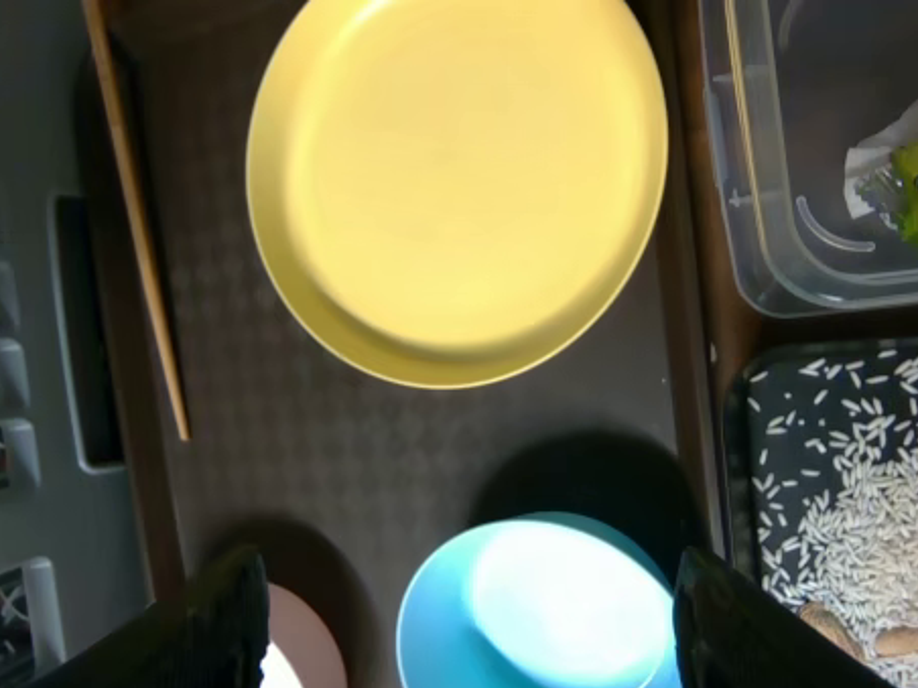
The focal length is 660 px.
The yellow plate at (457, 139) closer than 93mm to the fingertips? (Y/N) N
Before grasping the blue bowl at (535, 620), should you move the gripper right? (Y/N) Y
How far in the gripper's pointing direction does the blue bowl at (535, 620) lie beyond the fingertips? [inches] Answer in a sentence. The gripper's remaining advance to be level with the blue bowl at (535, 620) is 5.8in.
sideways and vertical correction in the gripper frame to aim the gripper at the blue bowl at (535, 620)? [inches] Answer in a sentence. The alignment correction needed for the blue bowl at (535, 620) in the gripper's frame is 1.2in to the right and 6.1in down.
